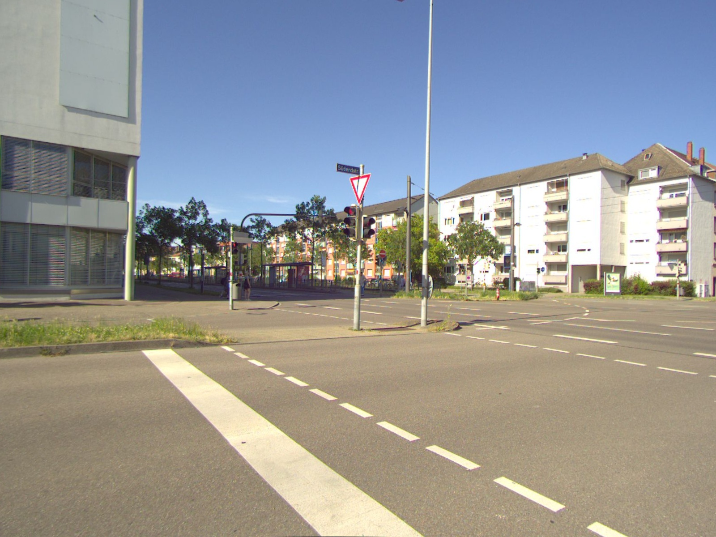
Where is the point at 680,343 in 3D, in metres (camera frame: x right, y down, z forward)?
(7.24, 1.63, 10.28)

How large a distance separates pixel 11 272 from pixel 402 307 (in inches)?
674

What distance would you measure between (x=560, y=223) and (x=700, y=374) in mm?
58836

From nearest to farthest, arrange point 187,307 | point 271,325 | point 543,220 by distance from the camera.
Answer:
1. point 271,325
2. point 187,307
3. point 543,220

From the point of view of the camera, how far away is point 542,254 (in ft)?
200

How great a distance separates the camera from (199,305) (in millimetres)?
18652

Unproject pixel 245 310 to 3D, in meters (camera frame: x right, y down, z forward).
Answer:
(-4.52, 1.62, 17.53)

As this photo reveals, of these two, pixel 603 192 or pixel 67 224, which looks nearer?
pixel 67 224

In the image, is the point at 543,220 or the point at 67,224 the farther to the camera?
the point at 543,220

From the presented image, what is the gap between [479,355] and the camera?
8088 mm

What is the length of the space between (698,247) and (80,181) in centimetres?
6646

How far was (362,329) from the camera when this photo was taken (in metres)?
11.0

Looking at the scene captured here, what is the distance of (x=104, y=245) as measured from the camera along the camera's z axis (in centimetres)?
2187

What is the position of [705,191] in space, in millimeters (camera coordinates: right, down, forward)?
(43879, -9384, 58160)

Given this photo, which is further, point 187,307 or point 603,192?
point 603,192

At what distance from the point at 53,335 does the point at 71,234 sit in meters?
15.4

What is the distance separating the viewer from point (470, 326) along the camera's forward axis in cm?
1261

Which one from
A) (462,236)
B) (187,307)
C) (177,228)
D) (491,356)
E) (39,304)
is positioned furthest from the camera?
(462,236)

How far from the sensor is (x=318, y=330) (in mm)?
10823

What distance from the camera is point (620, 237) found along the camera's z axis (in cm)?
5957

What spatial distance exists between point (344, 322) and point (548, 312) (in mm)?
9664

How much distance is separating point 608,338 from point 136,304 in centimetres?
1677

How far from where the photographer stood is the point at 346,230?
1154 cm
